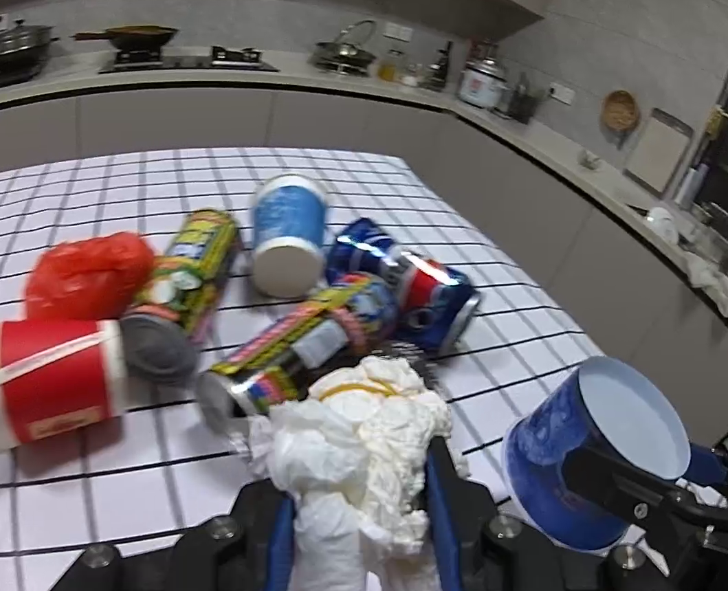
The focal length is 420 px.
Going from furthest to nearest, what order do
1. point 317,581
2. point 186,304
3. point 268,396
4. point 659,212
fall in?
point 659,212, point 186,304, point 268,396, point 317,581

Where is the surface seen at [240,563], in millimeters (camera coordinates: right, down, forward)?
(-25, 52, 68)

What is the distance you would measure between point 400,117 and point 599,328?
1238mm

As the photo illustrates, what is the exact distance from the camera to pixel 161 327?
198mm

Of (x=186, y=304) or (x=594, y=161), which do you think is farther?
(x=594, y=161)

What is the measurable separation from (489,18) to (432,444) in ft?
9.170

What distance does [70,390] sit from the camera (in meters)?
0.154

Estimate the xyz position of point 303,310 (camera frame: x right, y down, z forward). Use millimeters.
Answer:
(-34, 9, 235)

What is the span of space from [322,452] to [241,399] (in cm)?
9.0

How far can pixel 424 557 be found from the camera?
95 millimetres

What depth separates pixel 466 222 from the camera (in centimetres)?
53.0

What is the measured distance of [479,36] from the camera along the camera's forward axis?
2189mm

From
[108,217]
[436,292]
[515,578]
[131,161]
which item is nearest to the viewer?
[515,578]

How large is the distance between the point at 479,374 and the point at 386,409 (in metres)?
0.200

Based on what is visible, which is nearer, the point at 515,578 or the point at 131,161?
the point at 515,578

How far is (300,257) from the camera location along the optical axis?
0.947 feet

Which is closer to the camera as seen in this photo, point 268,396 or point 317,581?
point 317,581

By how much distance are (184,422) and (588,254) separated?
1471 millimetres

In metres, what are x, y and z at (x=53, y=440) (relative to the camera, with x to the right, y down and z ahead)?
(-0.171, 0.074, 0.172)

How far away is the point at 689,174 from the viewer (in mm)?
1353

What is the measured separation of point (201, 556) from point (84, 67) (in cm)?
192.8

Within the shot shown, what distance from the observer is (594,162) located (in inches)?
61.68

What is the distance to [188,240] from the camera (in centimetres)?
26.3
